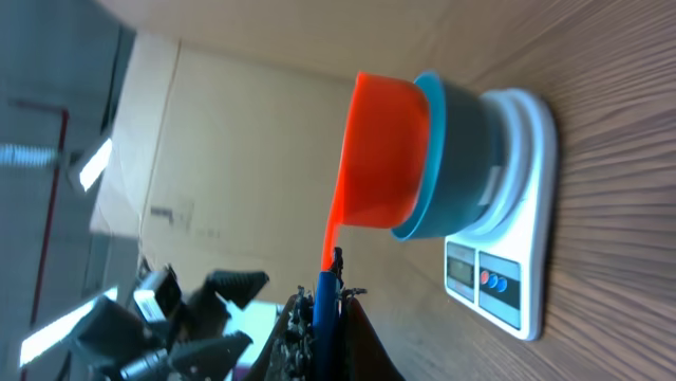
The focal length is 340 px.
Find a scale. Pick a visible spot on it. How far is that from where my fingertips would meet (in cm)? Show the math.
Where the fingertips would meet: pixel (334, 315), depth ≈ 9.5 cm
Scale: pixel (496, 250), depth ≈ 31.1 cm
Ahead = object depth − fingertip depth = 31.1 − 9.5 = 21.6 cm
Right of the fingertips ≈ 14.7 cm
Down from the fingertips ≈ 2.1 cm
Distance = √(ahead² + right² + down²) = √(21.6² + 14.7² + 2.1²) = 26.2 cm
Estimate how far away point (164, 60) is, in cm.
100.1
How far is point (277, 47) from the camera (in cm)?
90.4
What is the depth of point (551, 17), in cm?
32.1
